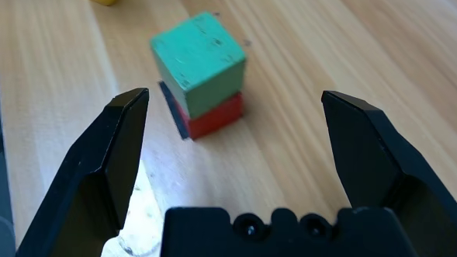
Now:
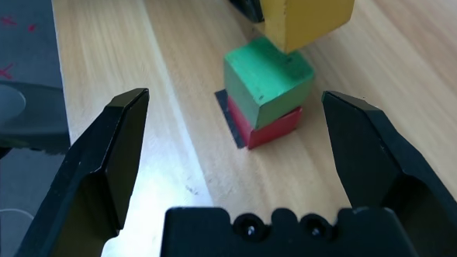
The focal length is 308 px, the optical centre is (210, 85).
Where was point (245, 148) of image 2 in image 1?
[190, 139]
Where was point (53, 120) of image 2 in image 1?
hidden
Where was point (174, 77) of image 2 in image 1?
[116, 67]
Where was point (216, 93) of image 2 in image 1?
[159, 82]
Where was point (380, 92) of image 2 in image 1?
[331, 72]
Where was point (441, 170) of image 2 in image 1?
hidden
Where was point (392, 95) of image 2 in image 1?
[343, 75]
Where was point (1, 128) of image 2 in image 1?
out of view
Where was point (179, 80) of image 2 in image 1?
[122, 70]
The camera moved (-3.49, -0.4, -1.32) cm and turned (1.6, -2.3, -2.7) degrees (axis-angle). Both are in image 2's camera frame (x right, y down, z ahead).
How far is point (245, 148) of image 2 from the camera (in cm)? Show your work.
Same point in image 1: (190, 139)
Lens distortion: small
With the camera's turn undone = (190, 139) rotated by (-1.6, 2.3, 2.7) degrees = (200, 147)
Shift in x = 200 − 245 = -45 px
Pixels from centre = 200 − 210 = -10 px
Depth = (focal length × move right − pixels from centre × move ahead) ÷ shift = (308 × (-3.49) − (-10) × (-1.32)) ÷ (-45) = (-1074.92 − 13.2) ÷ (-45) = -1088.12 ÷ (-45) = 24.2 cm
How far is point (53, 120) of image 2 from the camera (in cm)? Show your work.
Same point in image 1: hidden, so can't triangulate
Estimated depth ≈ 43.6 cm
